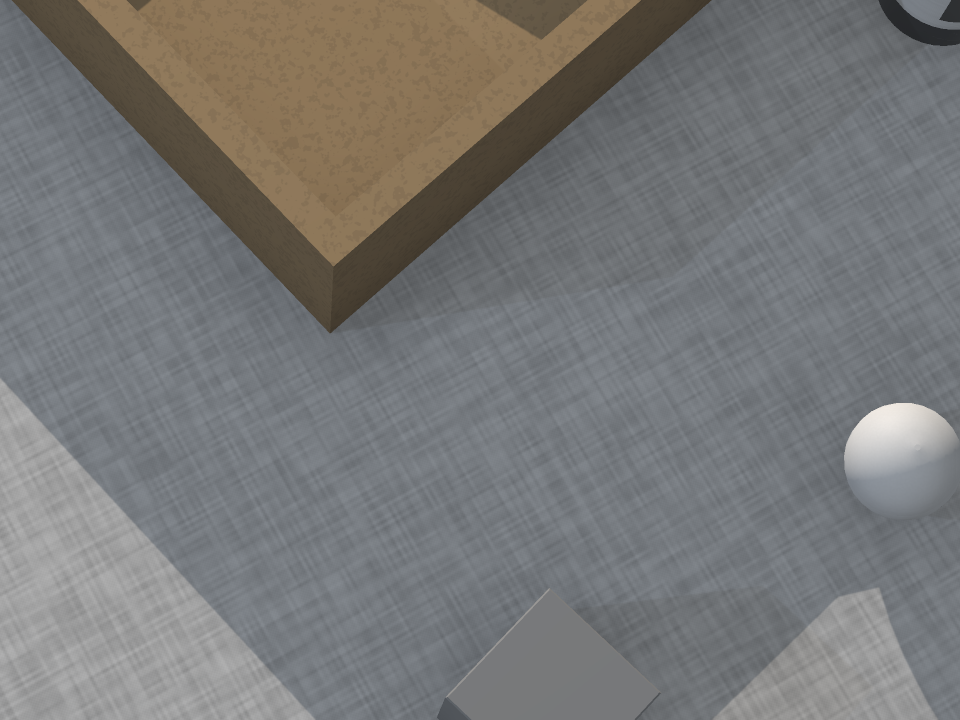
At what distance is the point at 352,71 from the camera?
0.870 meters

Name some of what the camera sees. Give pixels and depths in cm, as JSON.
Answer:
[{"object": "ball", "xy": [903, 461], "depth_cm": 80.8}]

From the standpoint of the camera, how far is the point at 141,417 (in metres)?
0.833

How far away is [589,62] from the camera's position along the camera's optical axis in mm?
821

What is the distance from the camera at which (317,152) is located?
861mm

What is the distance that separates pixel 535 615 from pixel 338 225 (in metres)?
0.139

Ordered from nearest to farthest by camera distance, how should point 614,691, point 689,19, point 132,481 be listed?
point 614,691, point 132,481, point 689,19

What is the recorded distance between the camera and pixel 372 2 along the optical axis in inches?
34.57

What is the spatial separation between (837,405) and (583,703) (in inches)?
6.11

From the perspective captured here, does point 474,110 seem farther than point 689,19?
No

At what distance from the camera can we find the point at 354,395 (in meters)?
0.841

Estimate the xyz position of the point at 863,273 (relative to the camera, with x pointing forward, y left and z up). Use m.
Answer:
(0.867, -0.136, 0.031)

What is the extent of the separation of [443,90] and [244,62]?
7.1 centimetres

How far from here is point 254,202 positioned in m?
0.797

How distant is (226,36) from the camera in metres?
0.870

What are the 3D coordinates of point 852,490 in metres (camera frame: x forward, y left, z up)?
(0.828, -0.126, -0.044)

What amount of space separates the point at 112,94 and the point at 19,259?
0.066 metres

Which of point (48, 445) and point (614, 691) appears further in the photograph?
point (48, 445)
